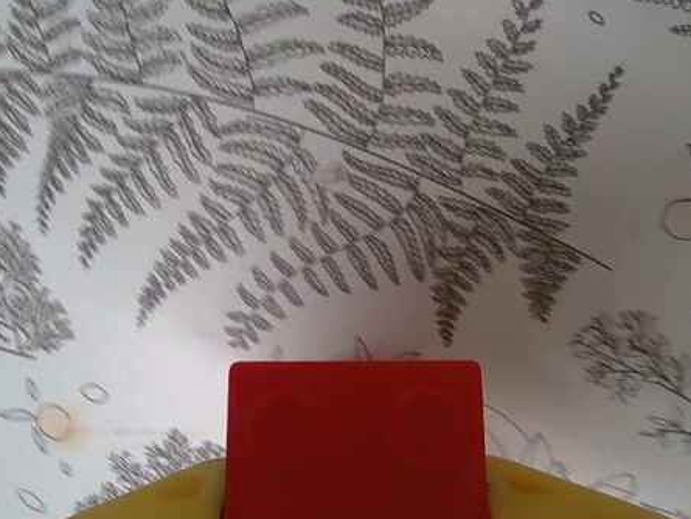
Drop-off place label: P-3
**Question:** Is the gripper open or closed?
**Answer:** Closed around an object

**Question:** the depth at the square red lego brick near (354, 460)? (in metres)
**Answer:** 0.077 m

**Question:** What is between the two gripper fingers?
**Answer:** A red block is between the two gripper fingers.

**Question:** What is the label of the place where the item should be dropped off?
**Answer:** The drop-off place label is P-3.

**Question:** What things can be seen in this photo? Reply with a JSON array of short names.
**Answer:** ["red block", "yellow gripper fingers", "white surface with a plant pattern"]

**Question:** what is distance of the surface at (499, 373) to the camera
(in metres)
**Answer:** 0.123 m

